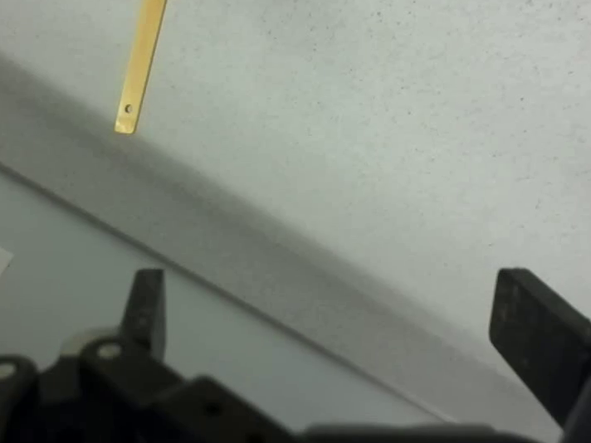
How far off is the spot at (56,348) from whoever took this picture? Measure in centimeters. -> 58.6
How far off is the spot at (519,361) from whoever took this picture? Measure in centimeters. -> 15.4
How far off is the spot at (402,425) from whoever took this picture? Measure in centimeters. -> 77.3
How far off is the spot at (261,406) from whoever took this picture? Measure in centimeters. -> 68.9
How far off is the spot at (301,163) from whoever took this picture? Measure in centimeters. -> 65.6
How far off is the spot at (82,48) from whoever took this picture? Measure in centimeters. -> 59.8
